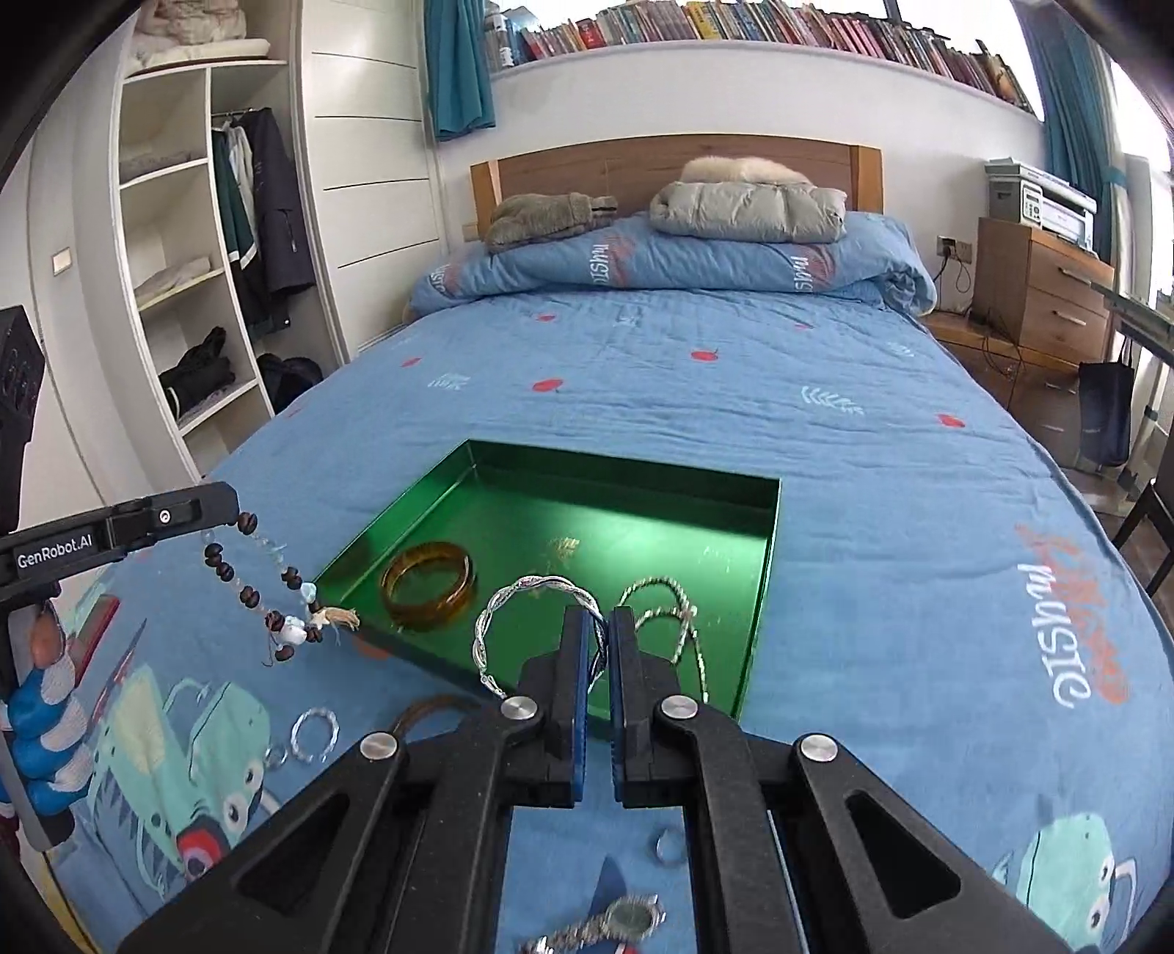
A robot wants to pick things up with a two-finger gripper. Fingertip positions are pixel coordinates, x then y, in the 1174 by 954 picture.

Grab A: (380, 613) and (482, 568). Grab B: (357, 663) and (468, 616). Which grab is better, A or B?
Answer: A

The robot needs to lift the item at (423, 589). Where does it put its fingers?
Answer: [[379, 616], [482, 565]]

